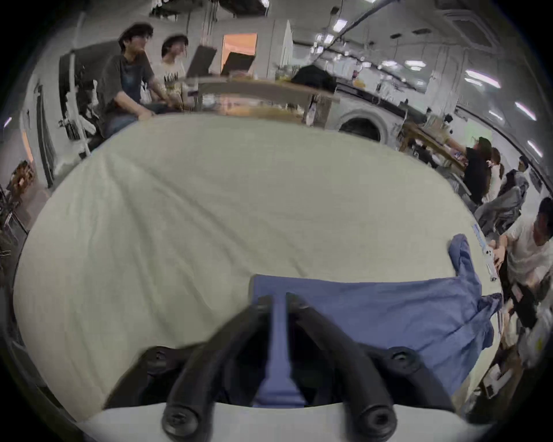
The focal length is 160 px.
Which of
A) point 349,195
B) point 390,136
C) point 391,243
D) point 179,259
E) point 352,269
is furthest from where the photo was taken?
point 390,136

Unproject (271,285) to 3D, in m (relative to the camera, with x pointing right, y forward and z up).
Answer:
(-0.006, 0.172, -0.071)

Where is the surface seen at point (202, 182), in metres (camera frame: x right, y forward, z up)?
(-0.134, 0.273, 0.072)

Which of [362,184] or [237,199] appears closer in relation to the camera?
[237,199]

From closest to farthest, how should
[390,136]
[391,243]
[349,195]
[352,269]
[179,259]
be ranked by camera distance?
[179,259] → [352,269] → [391,243] → [349,195] → [390,136]

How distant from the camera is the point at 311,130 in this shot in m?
0.60

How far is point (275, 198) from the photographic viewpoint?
0.898ft

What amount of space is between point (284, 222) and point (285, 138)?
14.34 inches

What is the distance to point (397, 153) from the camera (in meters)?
0.70

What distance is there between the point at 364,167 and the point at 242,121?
48.1 cm

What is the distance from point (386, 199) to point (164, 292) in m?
0.46

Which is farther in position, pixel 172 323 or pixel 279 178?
pixel 279 178

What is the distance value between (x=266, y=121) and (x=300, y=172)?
0.43 metres

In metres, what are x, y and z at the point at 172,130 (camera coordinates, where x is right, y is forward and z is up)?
(-0.371, 0.447, 0.324)

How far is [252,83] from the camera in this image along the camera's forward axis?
2.170 ft

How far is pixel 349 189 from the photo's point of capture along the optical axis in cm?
33.4

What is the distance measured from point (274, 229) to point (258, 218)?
0.03 metres

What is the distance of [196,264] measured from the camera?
17.7 cm

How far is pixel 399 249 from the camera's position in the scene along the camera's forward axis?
24.1 cm

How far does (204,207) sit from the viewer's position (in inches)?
9.19

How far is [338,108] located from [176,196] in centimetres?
111.1

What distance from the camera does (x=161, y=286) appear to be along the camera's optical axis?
0.492 feet

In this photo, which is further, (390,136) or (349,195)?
(390,136)
